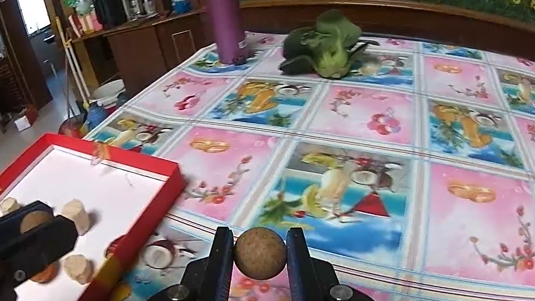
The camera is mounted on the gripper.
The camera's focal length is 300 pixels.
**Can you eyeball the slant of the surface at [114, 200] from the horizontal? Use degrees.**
3°

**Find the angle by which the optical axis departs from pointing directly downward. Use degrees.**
53°

